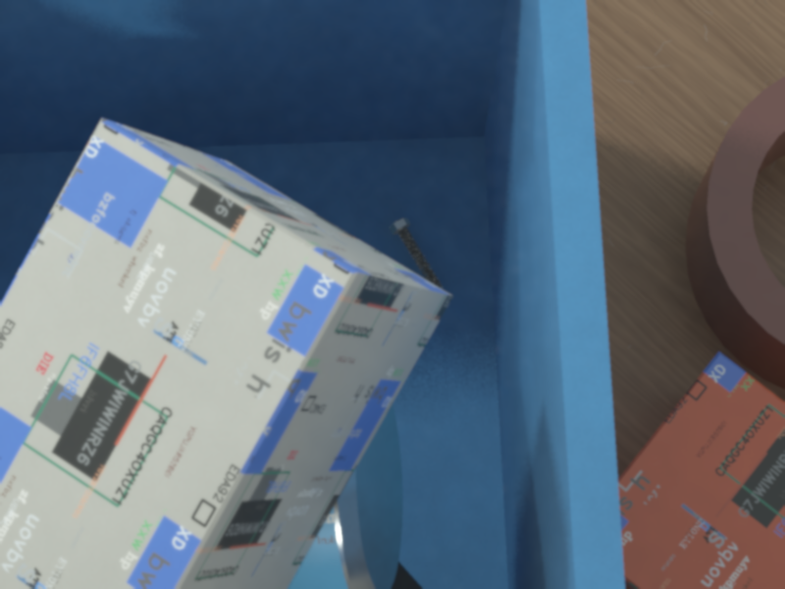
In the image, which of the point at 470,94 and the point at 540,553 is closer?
the point at 540,553

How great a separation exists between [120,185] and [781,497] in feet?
0.869

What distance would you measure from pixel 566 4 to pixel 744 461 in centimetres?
18.9

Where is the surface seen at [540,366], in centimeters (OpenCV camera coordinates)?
(3.8, 1.8, 54.4)

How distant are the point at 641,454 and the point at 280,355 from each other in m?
0.222

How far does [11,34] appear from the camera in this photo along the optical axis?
24.26 inches

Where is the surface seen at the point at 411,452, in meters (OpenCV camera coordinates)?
(0.006, 0.052, 0.702)

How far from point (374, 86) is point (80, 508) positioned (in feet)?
0.830

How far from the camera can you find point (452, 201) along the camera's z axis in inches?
28.43

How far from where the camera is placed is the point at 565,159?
19.65 inches

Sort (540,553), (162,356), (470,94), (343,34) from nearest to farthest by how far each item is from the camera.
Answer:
(162,356) → (540,553) → (343,34) → (470,94)

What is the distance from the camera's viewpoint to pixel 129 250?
1.494 feet

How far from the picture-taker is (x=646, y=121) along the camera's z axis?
28.86 inches

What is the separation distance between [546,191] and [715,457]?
16.1 centimetres

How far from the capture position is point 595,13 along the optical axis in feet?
2.435

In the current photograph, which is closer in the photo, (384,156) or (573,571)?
(573,571)

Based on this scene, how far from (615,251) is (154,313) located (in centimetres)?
29.8

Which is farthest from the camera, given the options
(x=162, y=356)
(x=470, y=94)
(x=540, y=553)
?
(x=470, y=94)

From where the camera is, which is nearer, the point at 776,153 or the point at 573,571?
the point at 573,571

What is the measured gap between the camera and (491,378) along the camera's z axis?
70.8 cm

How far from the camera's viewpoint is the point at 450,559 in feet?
2.275

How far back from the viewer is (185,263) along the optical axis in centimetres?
45.1

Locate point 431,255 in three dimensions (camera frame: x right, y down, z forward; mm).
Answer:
(13, -13, 718)
